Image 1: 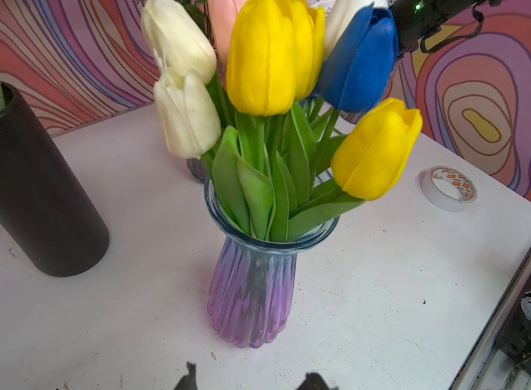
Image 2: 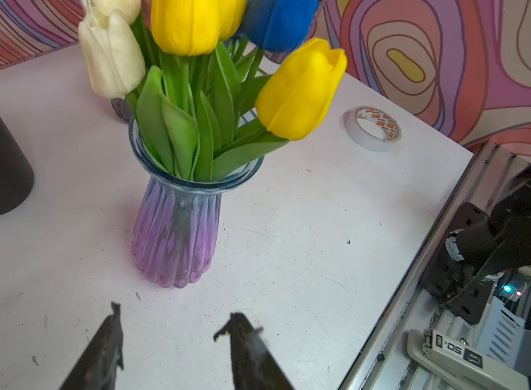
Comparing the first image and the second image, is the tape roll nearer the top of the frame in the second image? yes
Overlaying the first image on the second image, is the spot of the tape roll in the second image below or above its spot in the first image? above
